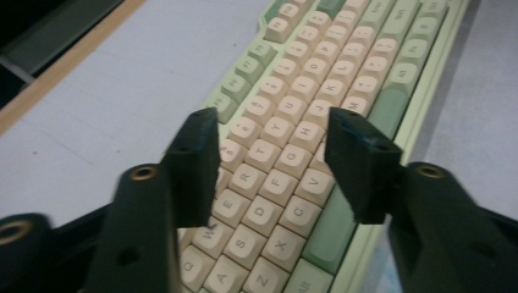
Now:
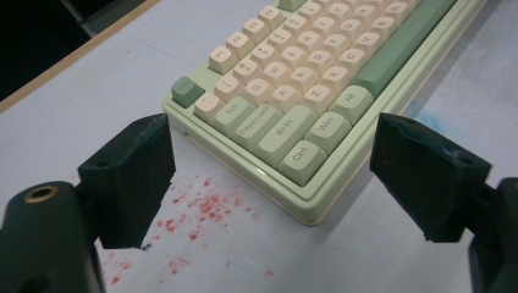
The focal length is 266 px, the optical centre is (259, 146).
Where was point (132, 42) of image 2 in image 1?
[40, 136]
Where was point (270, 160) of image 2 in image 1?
out of view
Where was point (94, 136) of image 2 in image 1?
out of view
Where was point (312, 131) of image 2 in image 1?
out of view
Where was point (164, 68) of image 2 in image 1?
[81, 184]
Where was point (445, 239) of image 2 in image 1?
on the gripper
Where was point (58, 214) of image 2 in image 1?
on the gripper
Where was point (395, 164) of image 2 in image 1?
on the gripper
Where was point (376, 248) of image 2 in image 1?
out of view
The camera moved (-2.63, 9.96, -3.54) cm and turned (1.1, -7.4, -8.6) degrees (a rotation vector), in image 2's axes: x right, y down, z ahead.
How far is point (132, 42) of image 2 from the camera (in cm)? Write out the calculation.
In image 1: (40, 136)
Lens distortion: small
With the camera's turn undone = (40, 136) rotated by (-1.1, 7.4, 8.6) degrees = (96, 114)
Disparity in y = 114 - 42 = 72 px
Pixels from centre = 114 - 146 = -32 px
Depth = (focal length · move down - pixels from centre · move ahead) / disparity = (266 · 9.96 - (-32) · (-3.54)) / 72 = (2649.36 - 113.28) / 72 = 2536.08 / 72 = 35.2 cm
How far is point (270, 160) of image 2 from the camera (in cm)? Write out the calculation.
In image 1: out of view, so can't triangulate
Depth by eye ≈ 14.6 cm
